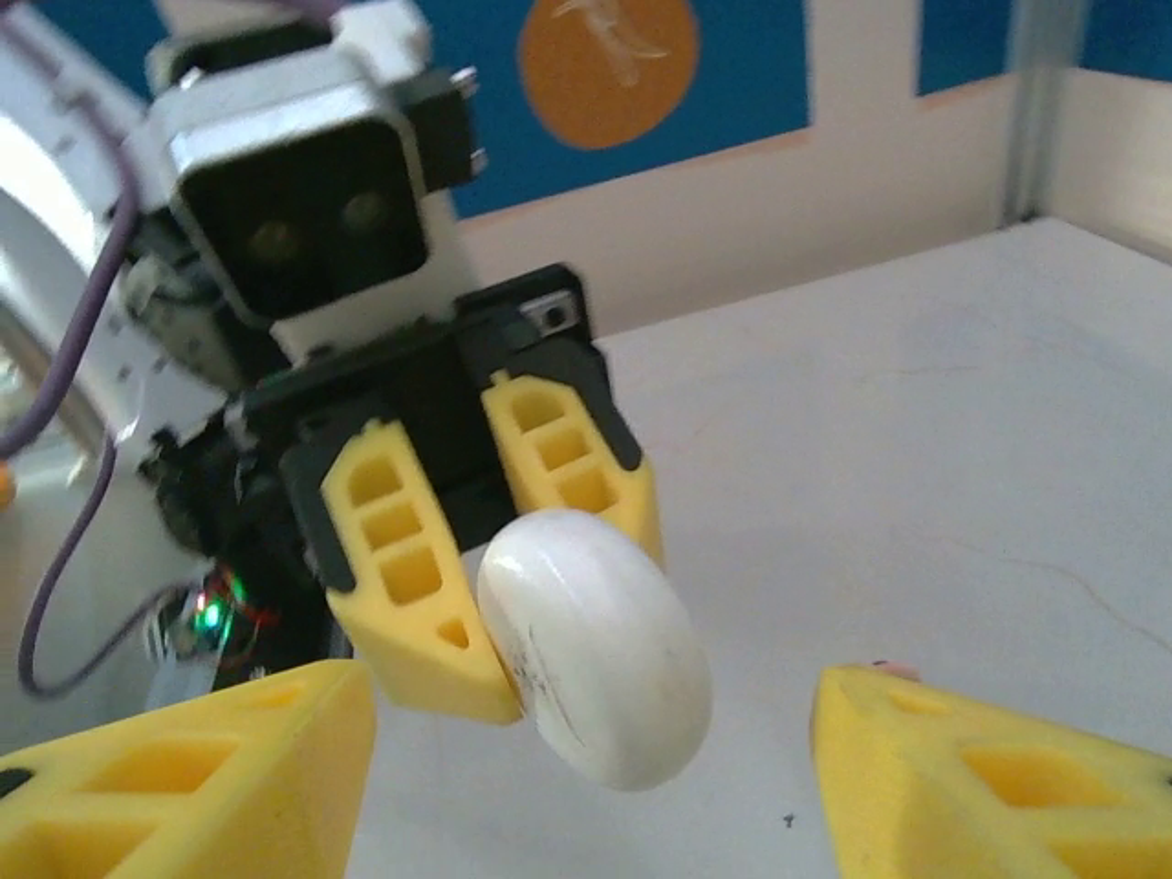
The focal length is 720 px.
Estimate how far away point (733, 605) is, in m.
0.418
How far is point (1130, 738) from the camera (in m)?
0.314
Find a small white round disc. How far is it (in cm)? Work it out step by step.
Location: (592, 632)
Edges: (535, 513), (663, 780)
Apparent size = √((663 − 535)² + (780 − 513)²) = 296 px
Real size ≈ 4.6 cm
Depth = focal length × real size ÷ apparent size = 720 × 4.6 ÷ 296 = 11.2 cm
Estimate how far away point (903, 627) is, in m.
0.383
